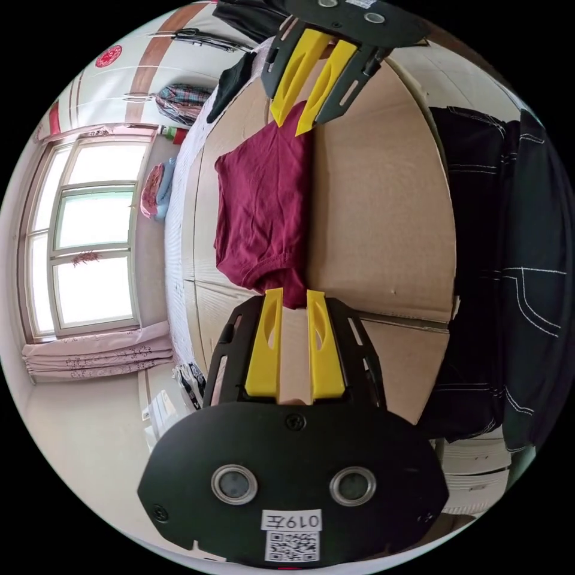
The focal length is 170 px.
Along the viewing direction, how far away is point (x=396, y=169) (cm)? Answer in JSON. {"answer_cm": 13.7}
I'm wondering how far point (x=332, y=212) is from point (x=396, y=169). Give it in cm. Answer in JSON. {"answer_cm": 9.7}
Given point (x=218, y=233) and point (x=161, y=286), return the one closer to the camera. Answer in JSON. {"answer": "point (x=218, y=233)"}
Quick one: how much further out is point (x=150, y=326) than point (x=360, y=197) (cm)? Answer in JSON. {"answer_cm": 165.7}
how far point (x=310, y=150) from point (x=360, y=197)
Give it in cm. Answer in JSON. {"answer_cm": 11.4}
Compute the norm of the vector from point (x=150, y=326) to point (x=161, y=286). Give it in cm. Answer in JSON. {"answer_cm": 60.1}
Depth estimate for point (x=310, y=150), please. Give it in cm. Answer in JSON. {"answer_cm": 19.9}
